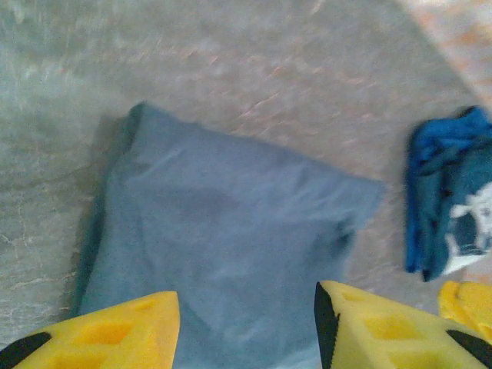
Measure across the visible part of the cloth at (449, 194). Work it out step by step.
True span ~ 24.1 cm
Edges: (448, 272), (451, 119)
Apparent span = sqrt((451 - 448)**2 + (272 - 119)**2) = 153 px
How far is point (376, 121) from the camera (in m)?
0.379
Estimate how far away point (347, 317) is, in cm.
6.6
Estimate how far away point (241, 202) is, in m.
0.241
